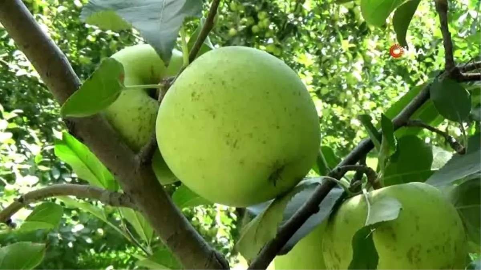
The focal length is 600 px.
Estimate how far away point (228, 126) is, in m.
0.40
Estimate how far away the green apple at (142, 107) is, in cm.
52.1
